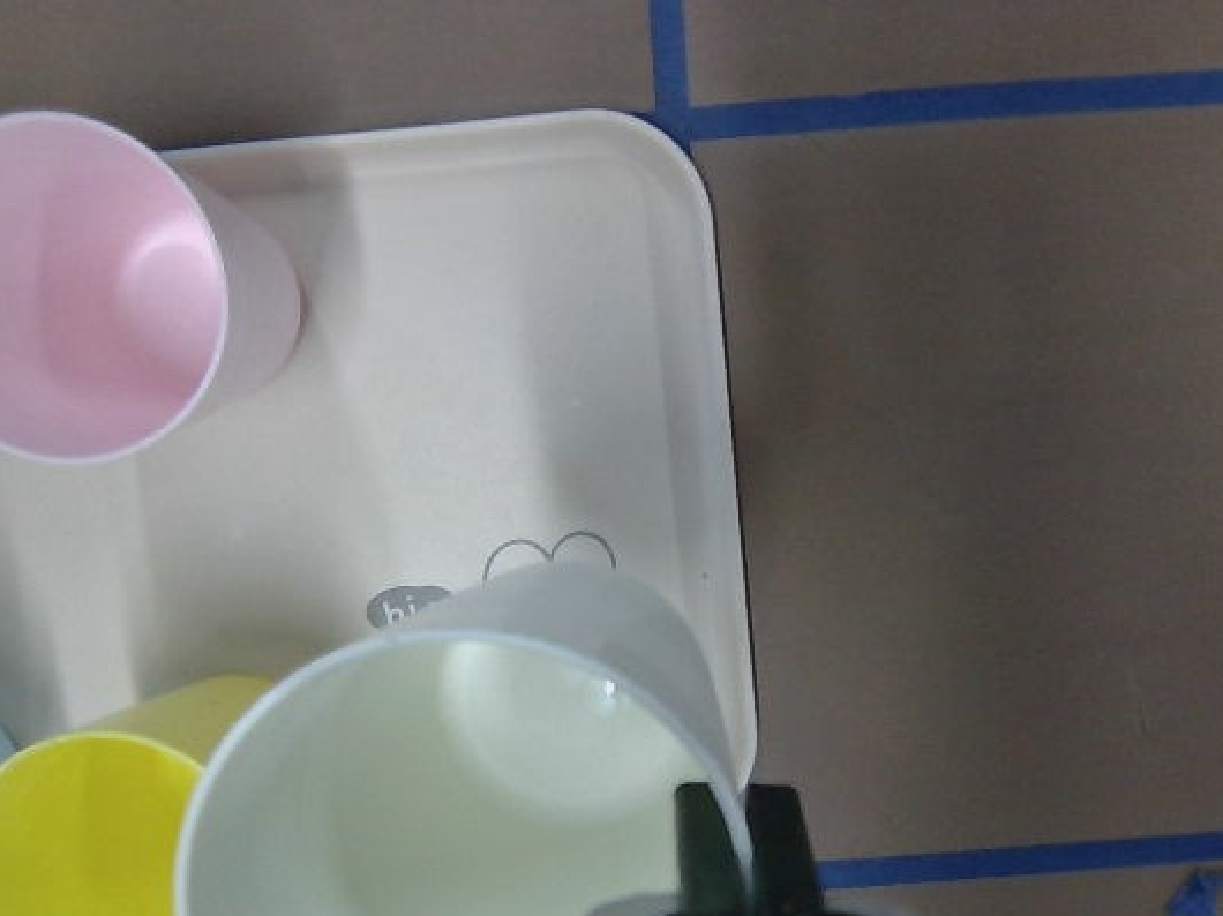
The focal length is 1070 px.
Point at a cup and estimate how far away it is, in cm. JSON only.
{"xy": [104, 301], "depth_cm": 30.4}
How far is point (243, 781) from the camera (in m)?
0.167
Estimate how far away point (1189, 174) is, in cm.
33.7
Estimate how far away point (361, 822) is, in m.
0.198
